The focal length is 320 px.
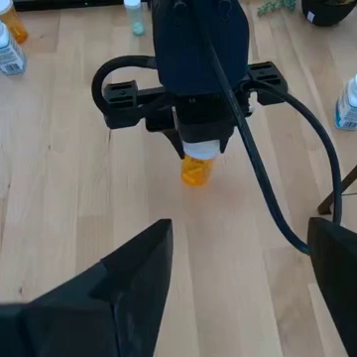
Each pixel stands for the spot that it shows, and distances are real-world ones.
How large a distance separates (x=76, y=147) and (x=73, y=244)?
0.14 m

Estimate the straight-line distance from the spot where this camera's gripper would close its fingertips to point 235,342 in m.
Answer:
0.31

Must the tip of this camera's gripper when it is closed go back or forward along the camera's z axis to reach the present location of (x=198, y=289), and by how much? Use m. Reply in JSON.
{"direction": "forward", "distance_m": 0.282}

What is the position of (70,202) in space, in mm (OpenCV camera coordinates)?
(-144, 33, 451)

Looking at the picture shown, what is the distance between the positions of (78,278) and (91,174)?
1.355 ft

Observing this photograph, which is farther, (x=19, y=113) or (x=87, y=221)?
(x=19, y=113)

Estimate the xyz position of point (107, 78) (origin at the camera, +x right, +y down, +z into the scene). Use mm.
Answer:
(-114, -164, 538)

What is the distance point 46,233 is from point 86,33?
0.36 meters

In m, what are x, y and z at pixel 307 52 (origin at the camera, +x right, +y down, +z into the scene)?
(0.227, -0.222, 0.537)

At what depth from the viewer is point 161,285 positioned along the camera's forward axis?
0.287 feet

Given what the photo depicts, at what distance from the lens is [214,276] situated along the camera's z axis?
394 mm

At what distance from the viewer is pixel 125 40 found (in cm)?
57.2

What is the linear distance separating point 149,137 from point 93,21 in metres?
0.27

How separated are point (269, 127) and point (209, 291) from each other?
10.05 inches

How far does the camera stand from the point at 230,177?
1.473 ft

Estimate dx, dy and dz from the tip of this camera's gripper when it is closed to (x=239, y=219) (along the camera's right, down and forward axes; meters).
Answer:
(0.060, 0.037, 0.314)

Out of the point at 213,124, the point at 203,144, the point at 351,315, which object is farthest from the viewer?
the point at 203,144

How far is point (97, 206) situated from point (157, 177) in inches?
3.49

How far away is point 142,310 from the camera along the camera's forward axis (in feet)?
0.24

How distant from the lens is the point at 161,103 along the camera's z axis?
298mm

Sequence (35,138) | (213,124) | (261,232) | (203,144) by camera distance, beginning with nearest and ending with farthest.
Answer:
1. (213,124)
2. (203,144)
3. (261,232)
4. (35,138)

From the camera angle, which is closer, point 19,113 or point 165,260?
point 165,260

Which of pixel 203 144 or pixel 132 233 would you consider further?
pixel 132 233

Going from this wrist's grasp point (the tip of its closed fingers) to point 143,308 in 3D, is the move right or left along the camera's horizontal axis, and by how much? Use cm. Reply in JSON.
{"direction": "left", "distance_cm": 3.0}

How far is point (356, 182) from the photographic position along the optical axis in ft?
1.41

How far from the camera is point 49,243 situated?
0.43 m

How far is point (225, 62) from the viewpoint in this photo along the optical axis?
0.663ft
